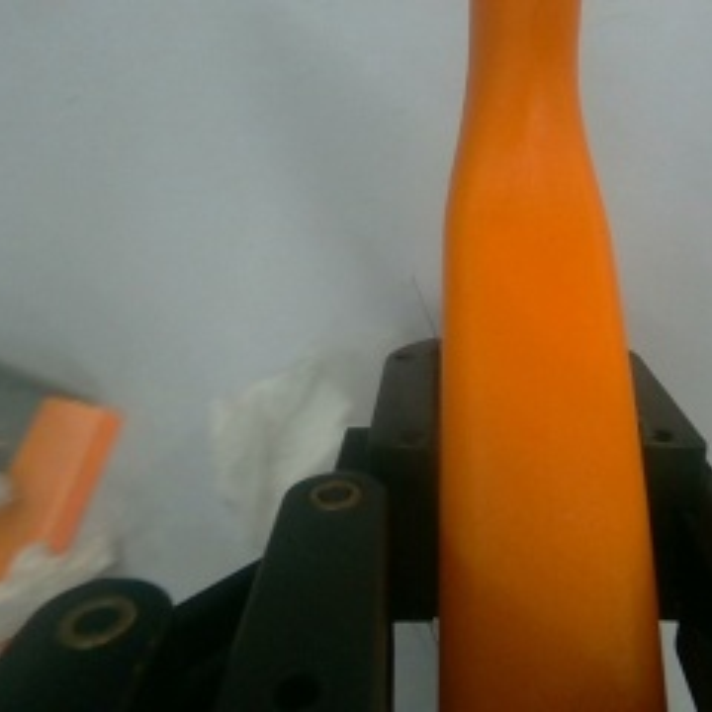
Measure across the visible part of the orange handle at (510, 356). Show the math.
Real size ~ 2.3 cm
Endpoints: (443, 356), (627, 356)
Size in pixels = 627 - 443 = 184 px
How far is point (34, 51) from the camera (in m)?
0.20
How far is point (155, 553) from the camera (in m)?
0.14
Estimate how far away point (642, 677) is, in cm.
6.5
